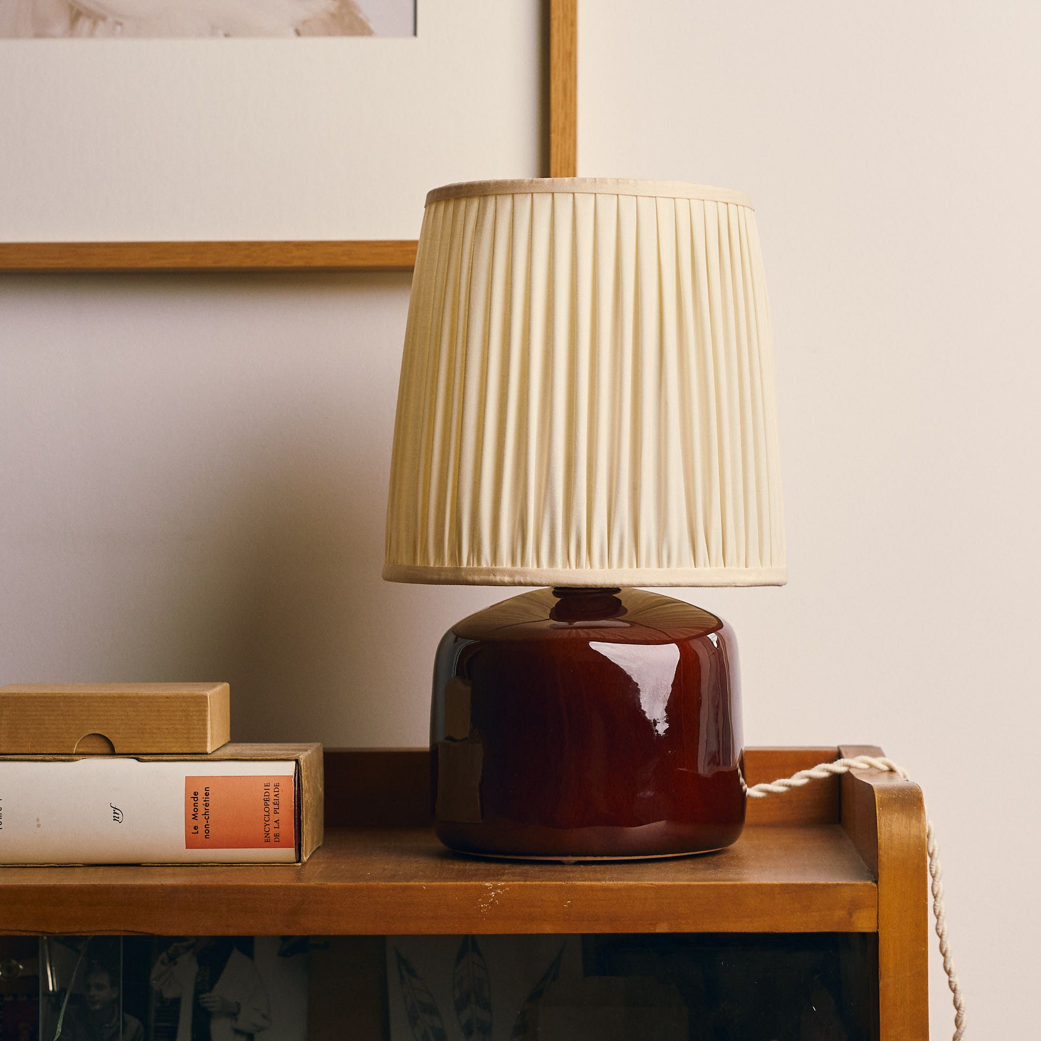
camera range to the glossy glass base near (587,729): 842 mm.
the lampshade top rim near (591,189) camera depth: 823 mm.
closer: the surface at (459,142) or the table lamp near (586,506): The table lamp near (586,506).
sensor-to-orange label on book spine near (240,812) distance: 858 mm.
